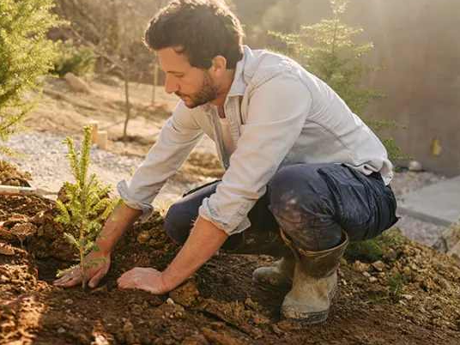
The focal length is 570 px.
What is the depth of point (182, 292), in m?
2.447
